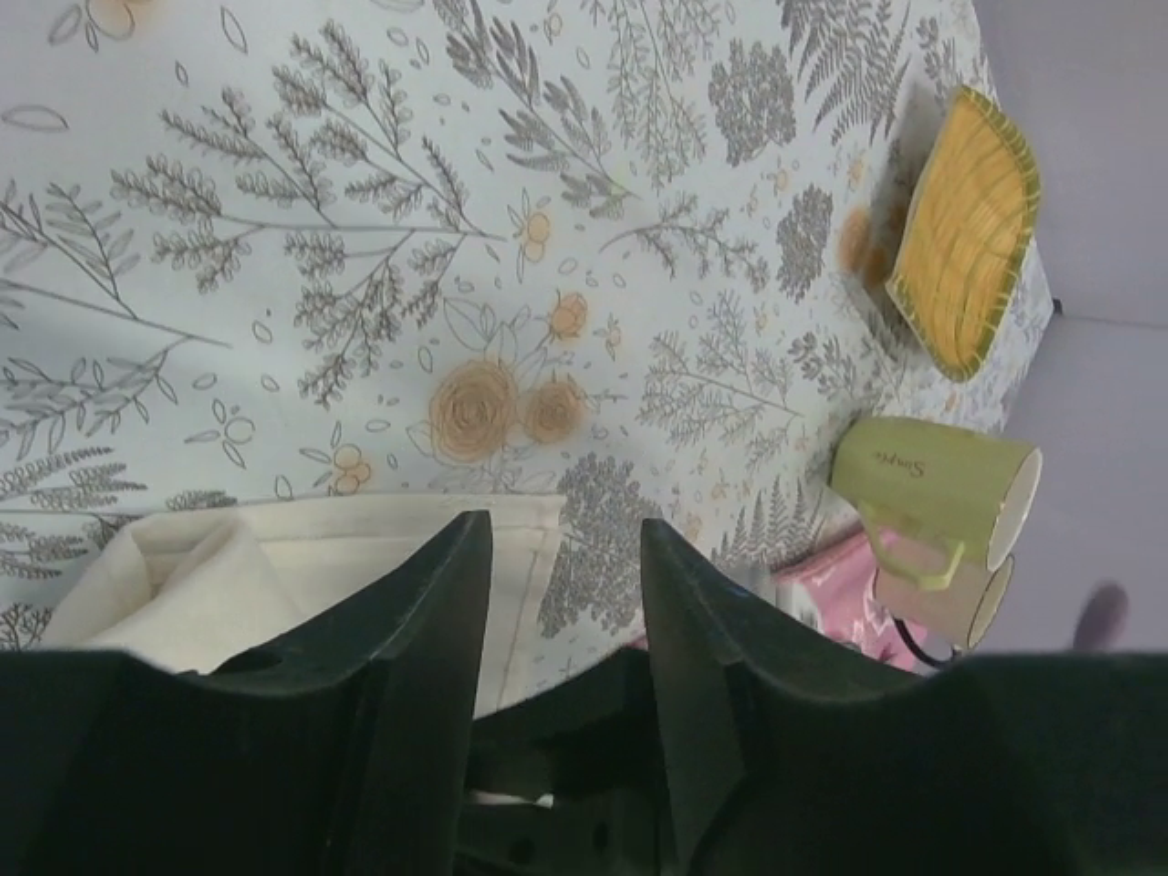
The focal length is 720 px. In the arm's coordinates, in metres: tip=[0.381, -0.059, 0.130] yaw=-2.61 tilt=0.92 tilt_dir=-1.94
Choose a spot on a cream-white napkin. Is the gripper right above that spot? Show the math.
Cream-white napkin: pixel (188, 588)
Where the gripper would land: (311, 415)
Gap right in the image ≈ -0.048 m
Gap up in the image ≈ -0.034 m
Image right, in the arm's axes = (cos(yaw), sin(yaw)) = (cos(-2.61), sin(-2.61)) = (-0.862, -0.507)
Image up, in the arm's axes = (-sin(yaw), cos(yaw)) = (0.507, -0.862)
Move = gap right * image right + gap up * image up = -0.048 * (-0.862, -0.507) + (-0.034) * (0.507, -0.862) = (0.024, 0.054) m
Goal = tip + move = (0.381, -0.059) + (0.024, 0.054) = (0.405, -0.005) m
Distance to move = sqrt(0.024^2 + 0.054^2) = 0.059 m
Lined up (within 0.02 m)? 0.059 >= 0.02, so no
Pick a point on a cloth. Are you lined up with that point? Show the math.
Cloth: pixel (411, 247)
Where the gripper would land: (311, 415)
Gap right in the image ≈ 0.039 m
Gap up in the image ≈ 0.048 m
Image right, in the arm's axes = (cos(yaw), sin(yaw)) = (cos(-2.61), sin(-2.61)) = (-0.862, -0.507)
Image up, in the arm's axes = (-sin(yaw), cos(yaw)) = (0.507, -0.862)
Move = gap right * image right + gap up * image up = 0.039 * (-0.862, -0.507) + 0.048 * (0.507, -0.862) = (-0.009, -0.061) m
Goal = tip + move = (0.381, -0.059) + (-0.009, -0.061) = (0.372, -0.120) m
Distance to move = sqrt((-0.009)^2 + (-0.061)^2) = 0.062 m
Lined up (within 0.02 m)? 0.062 >= 0.02, so no
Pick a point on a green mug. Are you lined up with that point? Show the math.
Green mug: pixel (951, 488)
Where the gripper would land: (311, 415)
Gap right in the image ≈ 0.350 m
Gap up in the image ≈ -0.106 m
Image right, in the arm's axes = (cos(yaw), sin(yaw)) = (cos(-2.61), sin(-2.61)) = (-0.862, -0.507)
Image up, in the arm's axes = (-sin(yaw), cos(yaw)) = (0.507, -0.862)
Move = gap right * image right + gap up * image up = 0.350 * (-0.862, -0.507) + (-0.106) * (0.507, -0.862) = (-0.355, -0.086) m
Goal = tip + move = (0.381, -0.059) + (-0.355, -0.086) = (0.026, -0.145) m
Distance to move = sqrt((-0.355)^2 + (-0.086)^2) = 0.365 m
Lined up (within 0.02 m)? 0.365 >= 0.02, so no
